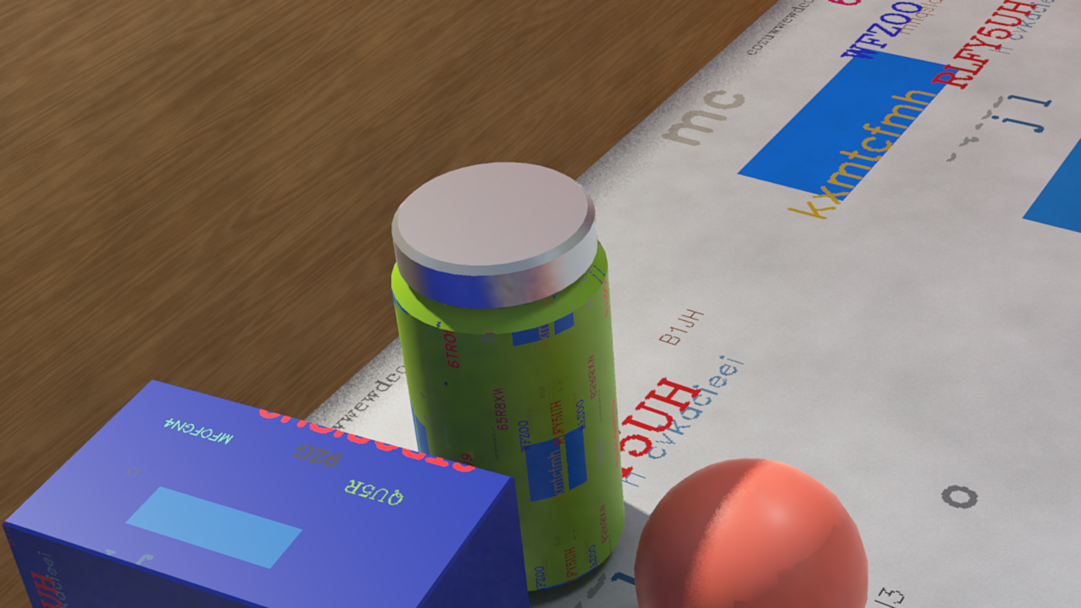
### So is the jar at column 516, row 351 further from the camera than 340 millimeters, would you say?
Yep.

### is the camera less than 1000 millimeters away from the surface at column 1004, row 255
Yep.

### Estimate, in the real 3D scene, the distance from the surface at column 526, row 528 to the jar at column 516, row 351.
67 millimeters.

